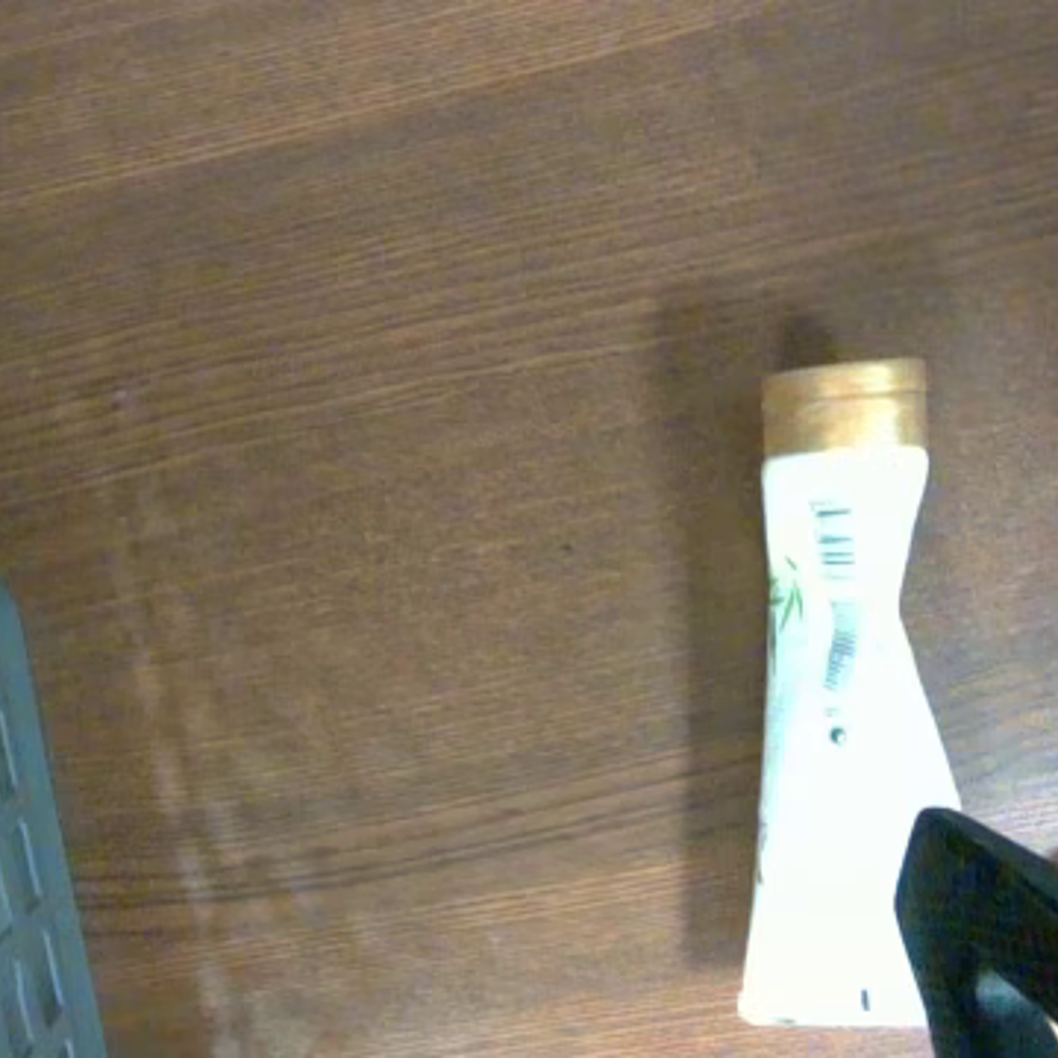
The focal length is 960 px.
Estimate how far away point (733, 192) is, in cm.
33.3
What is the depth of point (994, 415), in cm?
32.3
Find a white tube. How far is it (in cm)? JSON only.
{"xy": [853, 774], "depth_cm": 29.7}
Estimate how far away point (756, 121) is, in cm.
33.3
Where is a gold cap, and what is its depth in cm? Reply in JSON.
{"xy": [847, 407], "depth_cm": 29.2}
